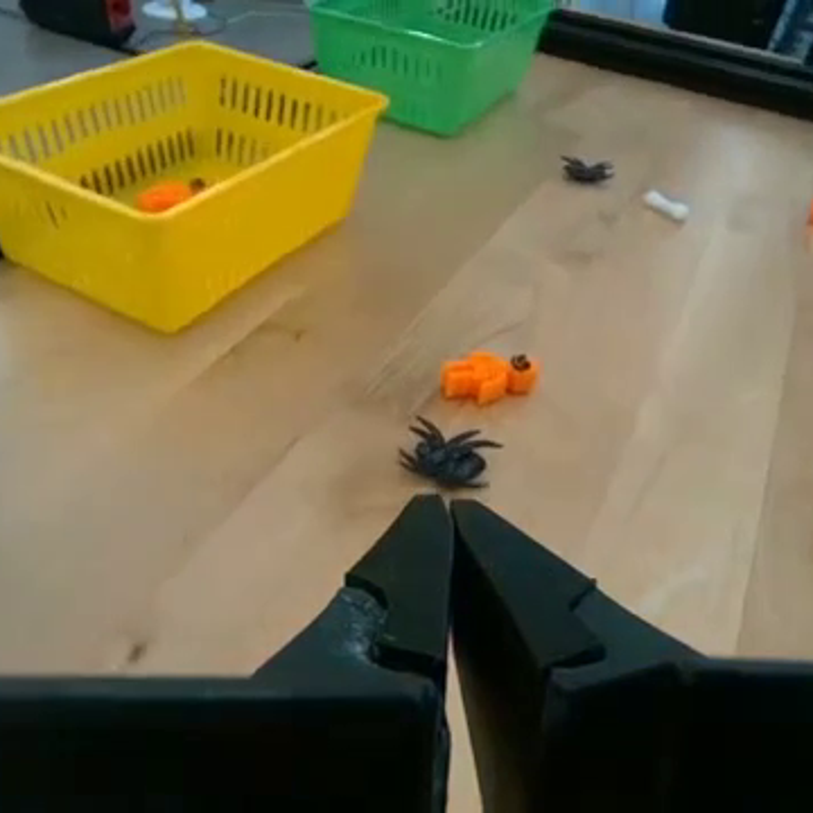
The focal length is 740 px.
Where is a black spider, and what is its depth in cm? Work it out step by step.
Location: (446, 459)
Edge pixels: (416, 439), (485, 469)
Apparent size = sqrt((485 - 416)^2 + (469 - 439)^2) = 75 px
Physical size ≈ 2.4 cm
Depth = focal length * physical size / apparent size = 740 * 2.4 / 75 = 23.7 cm
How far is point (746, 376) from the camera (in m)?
0.287
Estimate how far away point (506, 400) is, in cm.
26.1
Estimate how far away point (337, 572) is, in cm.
19.9
